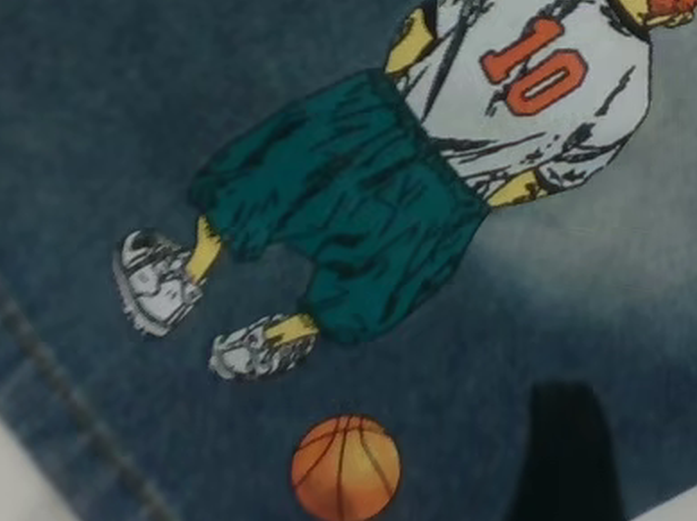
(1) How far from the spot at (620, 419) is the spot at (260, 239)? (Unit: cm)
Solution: Around 9.9 cm, point to point.
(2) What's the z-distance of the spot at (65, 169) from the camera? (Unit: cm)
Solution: 27.0 cm or so.
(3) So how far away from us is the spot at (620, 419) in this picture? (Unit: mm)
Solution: The depth is 270 mm.
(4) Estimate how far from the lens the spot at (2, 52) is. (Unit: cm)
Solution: Somewhere near 26.9 cm.
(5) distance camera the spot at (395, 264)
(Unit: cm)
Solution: 26.8 cm, roughly.
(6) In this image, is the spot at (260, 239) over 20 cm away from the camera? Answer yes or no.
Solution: Yes
